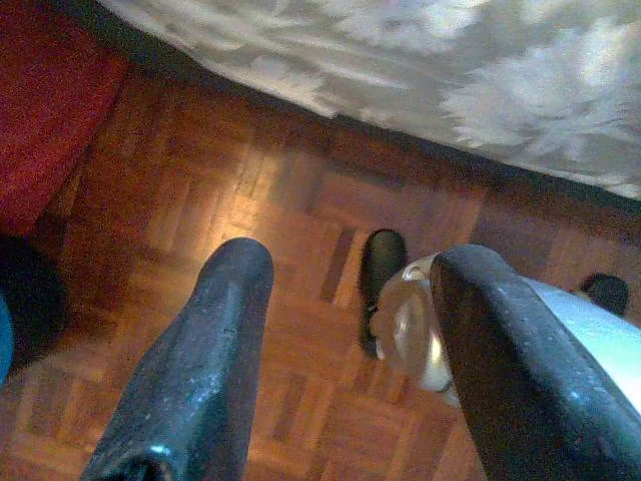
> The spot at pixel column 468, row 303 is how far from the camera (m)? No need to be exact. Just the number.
0.08
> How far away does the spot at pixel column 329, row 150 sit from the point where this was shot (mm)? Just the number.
649
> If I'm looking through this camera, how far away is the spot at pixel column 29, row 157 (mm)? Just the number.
535
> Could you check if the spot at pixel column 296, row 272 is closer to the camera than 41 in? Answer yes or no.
yes
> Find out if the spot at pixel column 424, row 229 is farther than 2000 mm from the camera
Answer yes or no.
no
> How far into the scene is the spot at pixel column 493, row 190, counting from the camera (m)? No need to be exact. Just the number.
0.64
